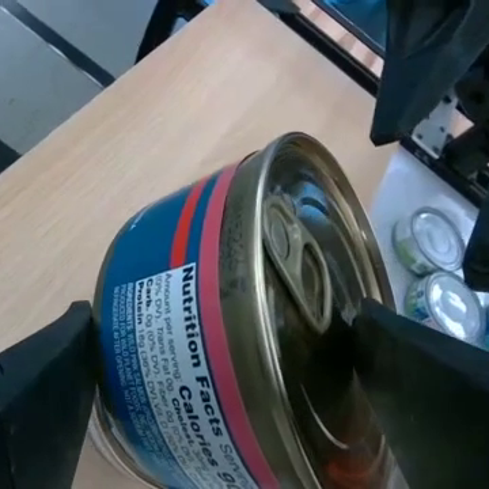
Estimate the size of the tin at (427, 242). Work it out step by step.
True size ≈ 7.7 cm
Edges: (413, 213), (441, 269)
Size in pixels = √((441 − 413)² + (269 − 213)²) = 63 px
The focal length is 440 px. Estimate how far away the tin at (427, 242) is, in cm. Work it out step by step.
Distance from the camera = focal length × true size ÷ size in pixels = 440 × 7.7 ÷ 63 = 53.8 cm
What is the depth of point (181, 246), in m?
0.093
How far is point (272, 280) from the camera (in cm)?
9.1
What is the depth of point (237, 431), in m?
0.082
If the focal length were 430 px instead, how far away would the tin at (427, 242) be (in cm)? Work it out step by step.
Distance from the camera = focal length × true size ÷ size in pixels = 430 × 7.7 ÷ 63 = 52.6 cm
